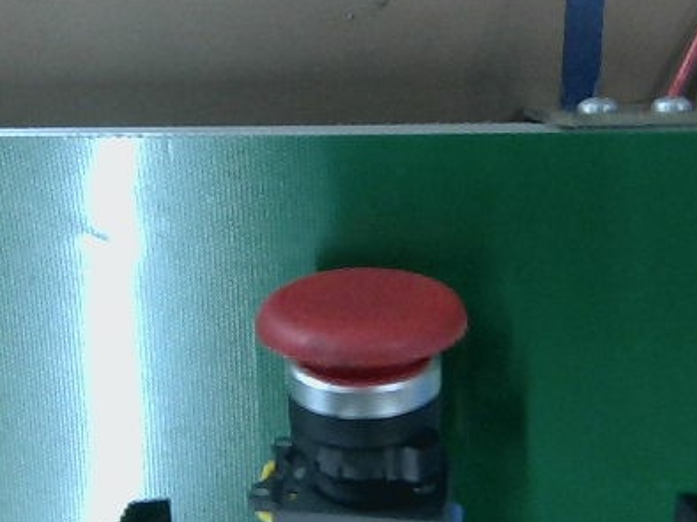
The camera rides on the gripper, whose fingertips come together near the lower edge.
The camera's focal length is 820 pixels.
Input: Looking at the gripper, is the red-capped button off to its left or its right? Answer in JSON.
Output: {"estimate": "left"}
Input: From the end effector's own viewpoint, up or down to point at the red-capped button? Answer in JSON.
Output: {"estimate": "up"}
